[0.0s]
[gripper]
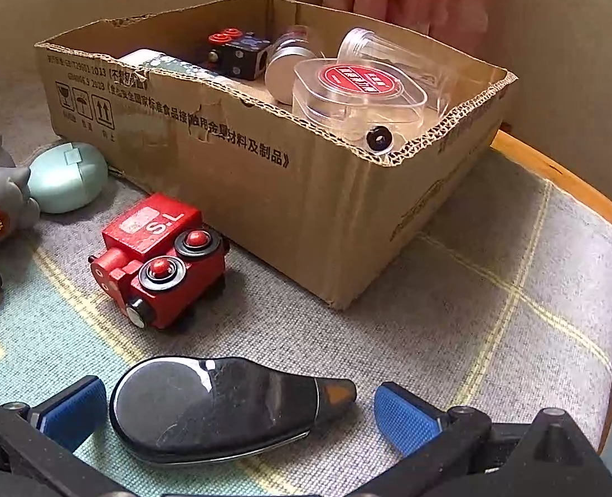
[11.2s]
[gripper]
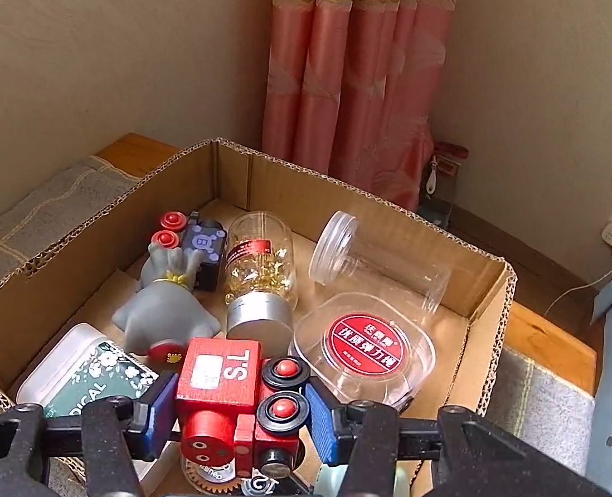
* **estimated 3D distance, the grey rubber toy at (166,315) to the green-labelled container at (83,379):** 5.7 centimeters.
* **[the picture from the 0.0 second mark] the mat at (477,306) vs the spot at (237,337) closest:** The spot at (237,337).
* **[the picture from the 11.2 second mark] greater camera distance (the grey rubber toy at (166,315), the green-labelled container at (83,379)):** The grey rubber toy.
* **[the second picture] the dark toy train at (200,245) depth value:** 27.5 centimeters.
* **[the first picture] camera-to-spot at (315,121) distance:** 22.5 centimeters.
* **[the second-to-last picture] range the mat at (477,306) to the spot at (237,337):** 12.0 centimeters.
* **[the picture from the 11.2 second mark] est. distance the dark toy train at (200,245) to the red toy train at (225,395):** 16.9 centimeters.
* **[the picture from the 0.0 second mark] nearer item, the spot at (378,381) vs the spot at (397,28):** The spot at (378,381).
